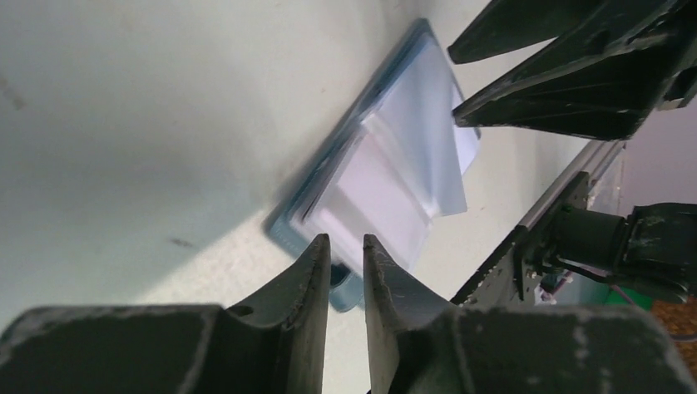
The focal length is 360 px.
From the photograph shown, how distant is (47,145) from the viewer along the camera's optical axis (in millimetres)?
112

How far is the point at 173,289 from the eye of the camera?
14.6 cm

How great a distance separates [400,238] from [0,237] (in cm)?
17.6

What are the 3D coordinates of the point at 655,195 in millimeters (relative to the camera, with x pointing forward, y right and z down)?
(622, 541, -2)

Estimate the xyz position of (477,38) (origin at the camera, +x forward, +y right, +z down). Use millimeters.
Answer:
(195, 71, -87)

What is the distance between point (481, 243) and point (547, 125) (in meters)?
0.164

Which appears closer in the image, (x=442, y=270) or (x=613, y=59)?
(x=613, y=59)

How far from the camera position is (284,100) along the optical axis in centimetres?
16.5

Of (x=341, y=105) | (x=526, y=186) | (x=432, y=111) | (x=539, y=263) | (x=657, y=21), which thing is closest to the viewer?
(x=657, y=21)

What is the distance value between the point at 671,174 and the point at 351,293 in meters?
0.672

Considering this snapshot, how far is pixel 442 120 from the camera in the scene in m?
0.227

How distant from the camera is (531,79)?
15.3cm

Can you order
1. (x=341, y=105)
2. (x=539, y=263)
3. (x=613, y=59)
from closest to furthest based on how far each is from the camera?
(x=613, y=59) → (x=341, y=105) → (x=539, y=263)

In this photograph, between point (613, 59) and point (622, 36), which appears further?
point (613, 59)

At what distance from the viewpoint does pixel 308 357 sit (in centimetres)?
6.8

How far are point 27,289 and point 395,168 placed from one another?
168mm

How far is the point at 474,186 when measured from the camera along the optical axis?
11.66 inches

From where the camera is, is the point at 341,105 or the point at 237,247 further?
the point at 341,105

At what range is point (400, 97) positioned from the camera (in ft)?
0.664

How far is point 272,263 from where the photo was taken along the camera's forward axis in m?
0.176

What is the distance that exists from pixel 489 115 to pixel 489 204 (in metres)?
0.156

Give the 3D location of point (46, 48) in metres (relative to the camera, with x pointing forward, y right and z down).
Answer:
(0.108, -0.092, -0.045)

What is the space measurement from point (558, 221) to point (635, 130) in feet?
0.904
